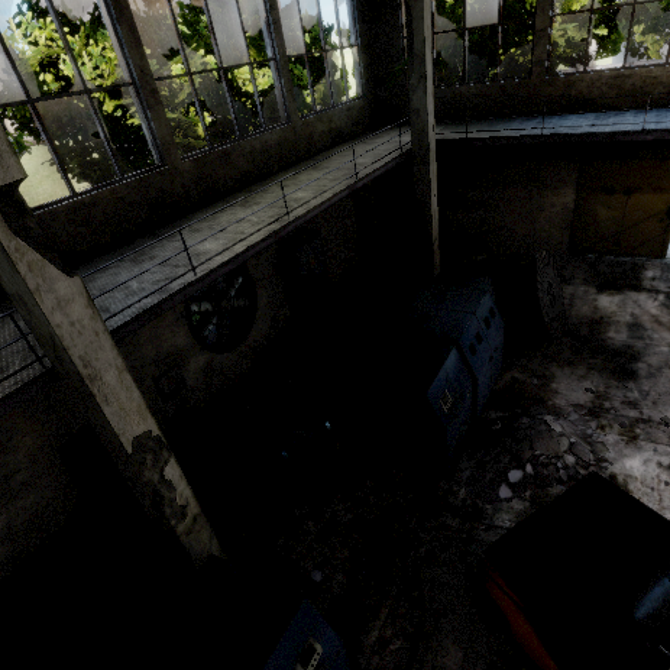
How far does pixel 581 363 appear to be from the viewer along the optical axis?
392 inches

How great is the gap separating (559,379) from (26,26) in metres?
17.0

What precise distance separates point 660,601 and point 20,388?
20.7 feet

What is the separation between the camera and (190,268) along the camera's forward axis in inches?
276

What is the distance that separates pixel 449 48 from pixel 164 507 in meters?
16.8

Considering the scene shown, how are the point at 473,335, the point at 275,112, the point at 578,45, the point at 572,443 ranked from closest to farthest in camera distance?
the point at 572,443, the point at 473,335, the point at 275,112, the point at 578,45

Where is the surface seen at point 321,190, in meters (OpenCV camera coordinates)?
(-0.21, -2.87, 9.76)

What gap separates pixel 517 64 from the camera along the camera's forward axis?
56.0 feet

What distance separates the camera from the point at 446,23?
1604cm

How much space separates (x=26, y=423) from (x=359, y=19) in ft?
43.9

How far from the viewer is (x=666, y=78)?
1152 centimetres

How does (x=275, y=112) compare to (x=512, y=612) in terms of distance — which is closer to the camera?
(x=512, y=612)

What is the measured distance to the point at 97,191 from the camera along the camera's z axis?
7997mm

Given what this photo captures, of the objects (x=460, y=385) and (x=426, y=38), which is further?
(x=426, y=38)

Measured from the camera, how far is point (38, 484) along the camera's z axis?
7.57 meters

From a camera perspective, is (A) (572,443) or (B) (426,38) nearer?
(A) (572,443)

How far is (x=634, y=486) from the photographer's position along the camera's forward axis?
7030 mm

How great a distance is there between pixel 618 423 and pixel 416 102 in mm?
8603

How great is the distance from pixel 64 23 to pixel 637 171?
1674 centimetres

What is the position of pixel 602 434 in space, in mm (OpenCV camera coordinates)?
(4968, 1870, 8087)

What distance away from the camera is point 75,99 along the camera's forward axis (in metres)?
14.6

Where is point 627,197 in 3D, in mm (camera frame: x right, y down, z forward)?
(8566, -3938, 13365)

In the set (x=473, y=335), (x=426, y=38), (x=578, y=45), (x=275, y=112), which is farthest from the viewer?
(x=578, y=45)
